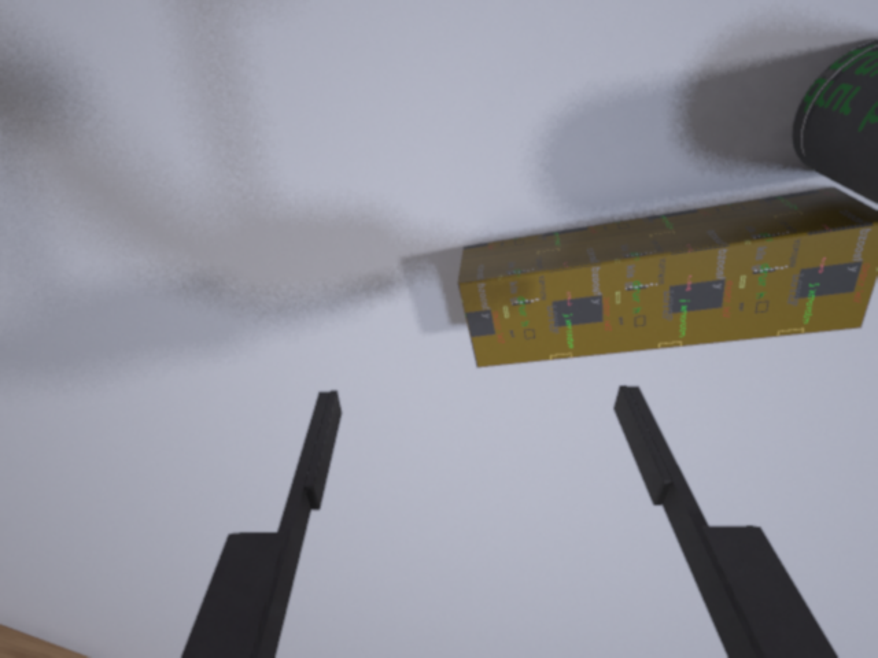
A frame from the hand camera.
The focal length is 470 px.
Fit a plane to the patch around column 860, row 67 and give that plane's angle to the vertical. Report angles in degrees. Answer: approximately 0°
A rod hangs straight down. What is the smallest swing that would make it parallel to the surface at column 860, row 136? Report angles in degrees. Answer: approximately 0°
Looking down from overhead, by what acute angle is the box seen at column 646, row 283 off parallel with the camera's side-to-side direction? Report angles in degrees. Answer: approximately 13°
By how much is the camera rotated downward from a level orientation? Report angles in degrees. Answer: approximately 55°
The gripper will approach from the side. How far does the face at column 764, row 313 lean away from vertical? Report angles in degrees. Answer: approximately 90°
